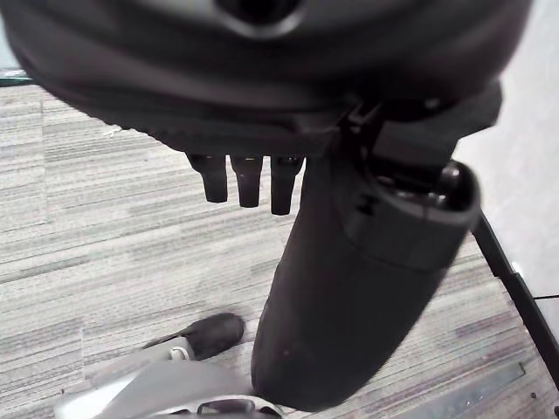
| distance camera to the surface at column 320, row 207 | 0.070 m. |
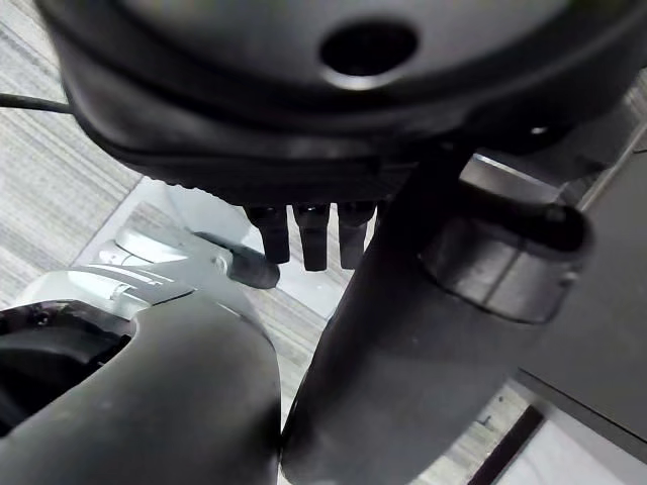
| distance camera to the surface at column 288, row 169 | 0.068 m. |
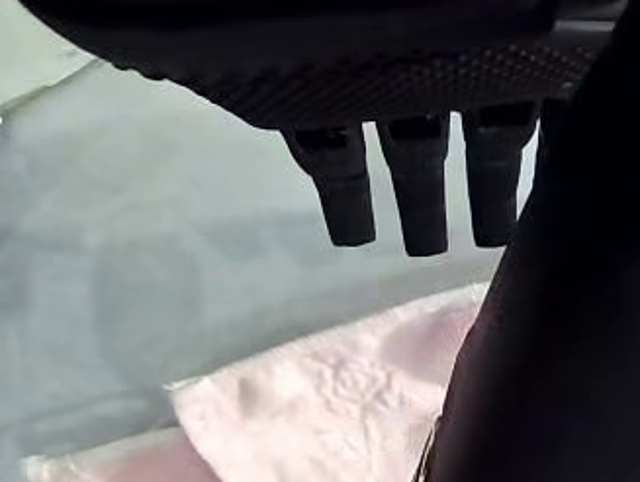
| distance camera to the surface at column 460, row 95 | 0.075 m. |
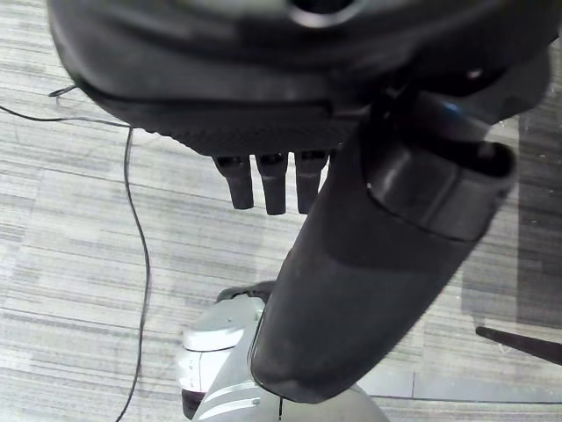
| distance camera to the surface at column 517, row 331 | 0.677 m. |
